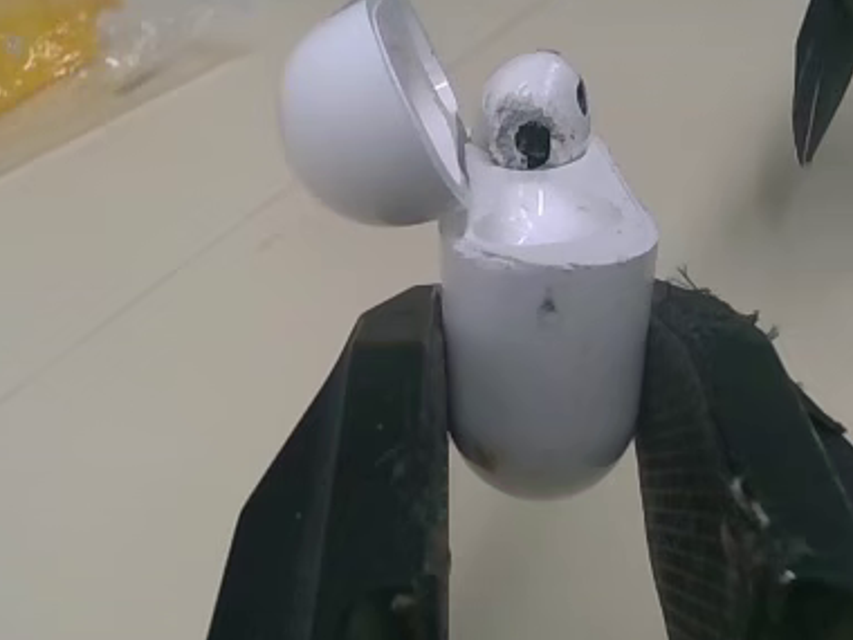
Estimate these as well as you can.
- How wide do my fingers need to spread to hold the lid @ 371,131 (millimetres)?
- 16 mm
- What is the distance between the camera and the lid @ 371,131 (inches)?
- 3.0 in
